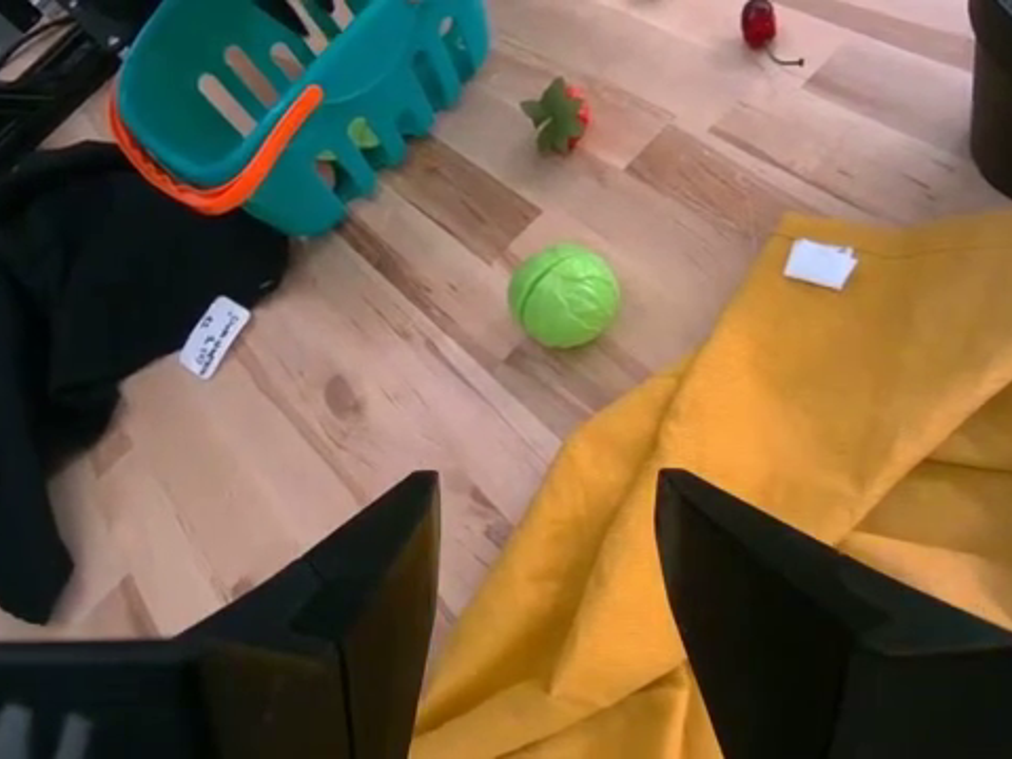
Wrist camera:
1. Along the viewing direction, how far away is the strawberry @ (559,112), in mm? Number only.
370
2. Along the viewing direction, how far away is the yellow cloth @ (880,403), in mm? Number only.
263
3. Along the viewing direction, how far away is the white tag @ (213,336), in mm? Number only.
428
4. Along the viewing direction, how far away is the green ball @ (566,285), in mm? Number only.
312
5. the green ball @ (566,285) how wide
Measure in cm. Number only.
4.8
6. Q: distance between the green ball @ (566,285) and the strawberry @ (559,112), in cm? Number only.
11.7
